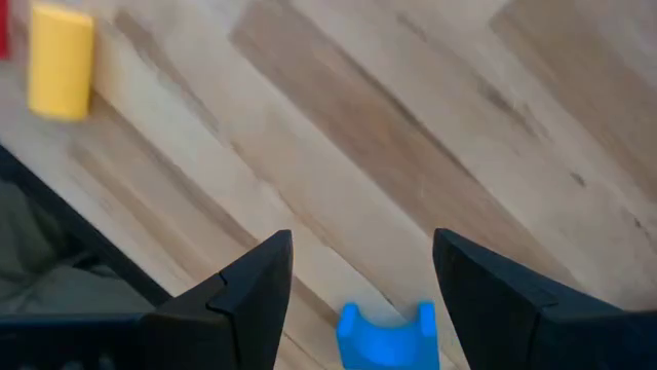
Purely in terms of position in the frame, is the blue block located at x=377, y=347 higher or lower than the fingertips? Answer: The blue block located at x=377, y=347 is lower in the frame.
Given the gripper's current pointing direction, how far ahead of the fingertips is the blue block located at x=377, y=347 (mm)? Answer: That'd be 65 millimetres.
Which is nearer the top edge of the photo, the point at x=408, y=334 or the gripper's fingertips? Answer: The gripper's fingertips are closer to the top edge than the point at x=408, y=334.
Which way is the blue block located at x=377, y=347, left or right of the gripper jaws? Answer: I'd say right.
